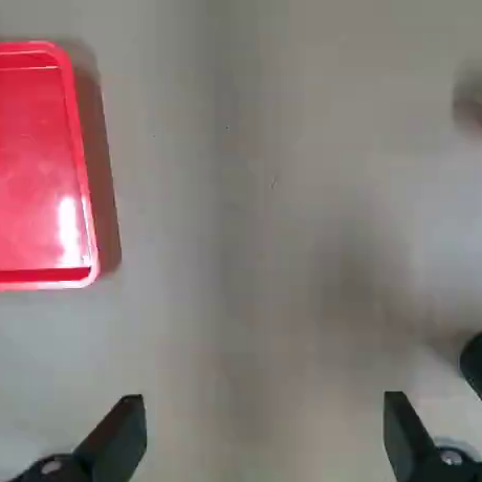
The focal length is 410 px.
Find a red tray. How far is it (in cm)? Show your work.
Pixel: (24, 236)
Endpoints: (26, 43), (26, 288)
Apparent span = 288 - 43 = 245 px
True span ≈ 33.3 cm
Depth = focal length × true span / apparent span = 410 × 33.3 / 245 = 55.7 cm
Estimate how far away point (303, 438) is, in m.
0.67
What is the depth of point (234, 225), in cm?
59.1
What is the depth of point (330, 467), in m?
0.68
